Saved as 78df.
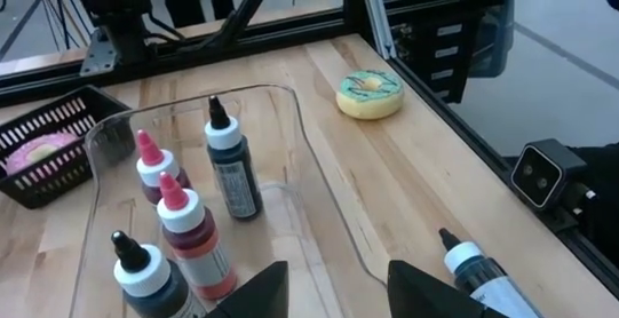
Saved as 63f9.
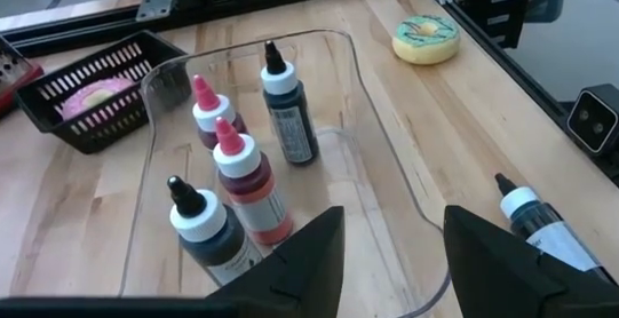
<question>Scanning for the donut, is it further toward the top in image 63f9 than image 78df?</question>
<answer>yes</answer>
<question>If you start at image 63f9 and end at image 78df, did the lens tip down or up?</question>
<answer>up</answer>
